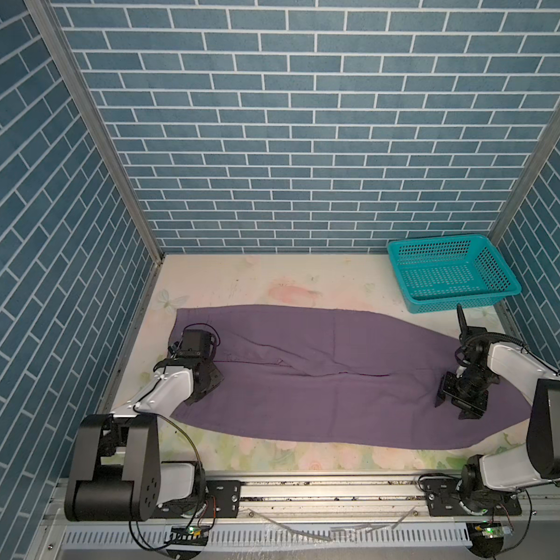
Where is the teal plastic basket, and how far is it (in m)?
(431, 273), 1.190 m
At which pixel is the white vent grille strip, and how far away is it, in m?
(431, 535), 0.717 m
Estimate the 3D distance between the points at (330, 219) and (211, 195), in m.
0.390
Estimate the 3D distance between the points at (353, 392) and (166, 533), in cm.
51.2
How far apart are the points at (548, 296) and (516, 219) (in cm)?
28.6
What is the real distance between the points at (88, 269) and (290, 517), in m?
0.765
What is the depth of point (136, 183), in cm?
104.8
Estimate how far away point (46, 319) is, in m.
0.736
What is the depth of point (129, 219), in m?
1.105
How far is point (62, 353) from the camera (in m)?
0.788
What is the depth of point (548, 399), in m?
0.465
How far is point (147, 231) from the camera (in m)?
1.158
